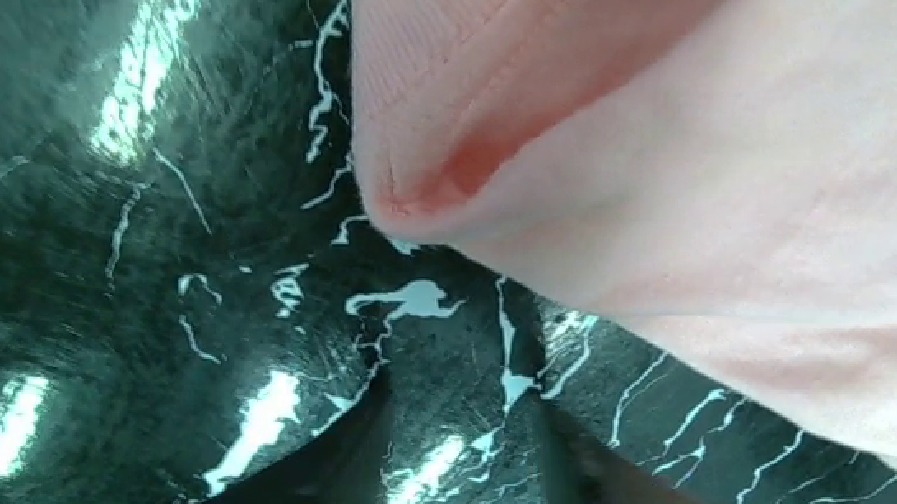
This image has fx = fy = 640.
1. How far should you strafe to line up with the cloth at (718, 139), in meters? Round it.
Right by 0.05 m
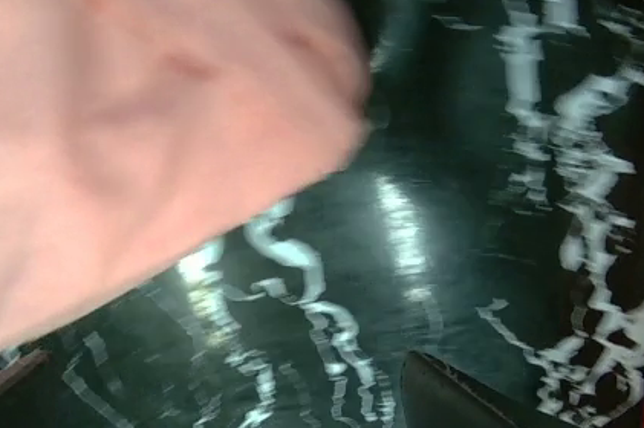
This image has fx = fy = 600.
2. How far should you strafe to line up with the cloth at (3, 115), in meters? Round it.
Left by 0.10 m
